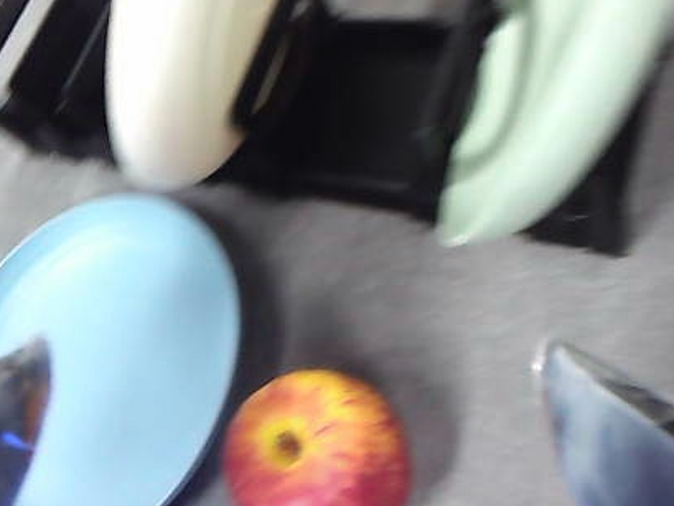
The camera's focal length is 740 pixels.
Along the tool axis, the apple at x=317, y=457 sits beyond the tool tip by 11.1 cm.
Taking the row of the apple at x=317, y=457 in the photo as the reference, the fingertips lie above it.
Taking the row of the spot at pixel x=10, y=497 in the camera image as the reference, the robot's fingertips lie above it.
